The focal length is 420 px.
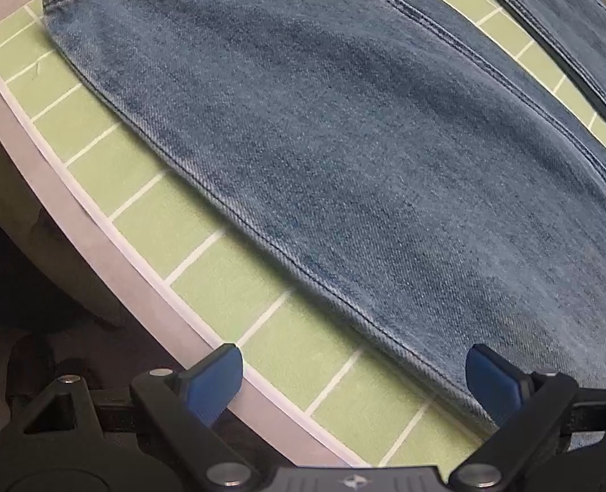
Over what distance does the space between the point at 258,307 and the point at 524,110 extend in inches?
7.60

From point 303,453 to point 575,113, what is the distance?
29.8cm

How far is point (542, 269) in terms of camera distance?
0.677 feet

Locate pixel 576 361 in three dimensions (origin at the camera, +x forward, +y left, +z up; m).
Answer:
(0.190, -0.146, -0.062)

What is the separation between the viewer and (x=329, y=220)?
0.631 feet

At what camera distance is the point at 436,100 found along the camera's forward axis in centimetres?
22.2

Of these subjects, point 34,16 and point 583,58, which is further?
point 583,58

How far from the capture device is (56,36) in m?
0.197

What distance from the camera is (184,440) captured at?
0.232 feet

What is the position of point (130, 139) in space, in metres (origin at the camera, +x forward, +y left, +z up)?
(0.191, 0.084, 0.051)

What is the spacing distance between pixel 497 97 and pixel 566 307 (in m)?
0.129

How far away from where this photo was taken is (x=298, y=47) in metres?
0.216

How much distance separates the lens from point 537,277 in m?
0.204

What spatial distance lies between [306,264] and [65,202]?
0.378 feet

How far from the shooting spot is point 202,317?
17.1cm

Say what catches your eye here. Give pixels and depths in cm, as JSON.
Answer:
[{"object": "green grid mat", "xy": [138, 190], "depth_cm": 18.3}]

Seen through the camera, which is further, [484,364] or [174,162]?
[174,162]

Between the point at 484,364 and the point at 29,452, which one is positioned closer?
the point at 29,452
